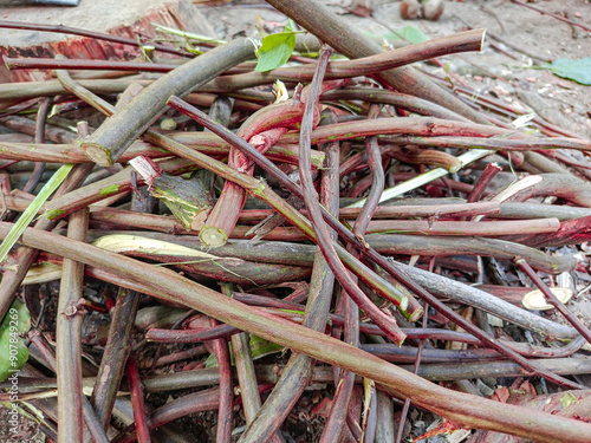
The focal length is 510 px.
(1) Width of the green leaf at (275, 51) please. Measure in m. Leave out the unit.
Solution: 0.034
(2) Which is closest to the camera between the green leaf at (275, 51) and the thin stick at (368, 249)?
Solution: thin stick
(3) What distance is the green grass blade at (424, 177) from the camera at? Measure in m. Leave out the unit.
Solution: 0.564
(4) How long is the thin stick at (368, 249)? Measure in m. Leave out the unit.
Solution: 0.432
